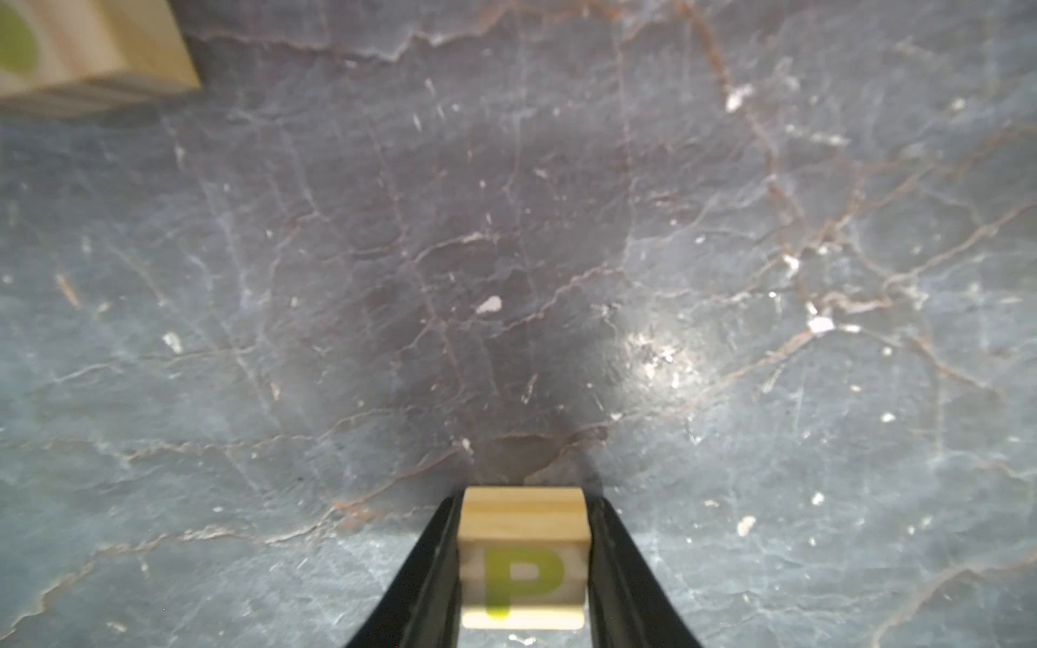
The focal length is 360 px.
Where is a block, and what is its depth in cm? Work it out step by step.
Location: (524, 532)
Edge pixels: (459, 558), (588, 558)
Size in pixels = 588 - 459 = 129 px
True size ≈ 2.9 cm
Depth = focal length · true size / size in pixels = 360 · 2.9 / 129 = 8.1 cm
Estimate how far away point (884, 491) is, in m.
0.093
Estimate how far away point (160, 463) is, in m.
0.090
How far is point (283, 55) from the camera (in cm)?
6.2
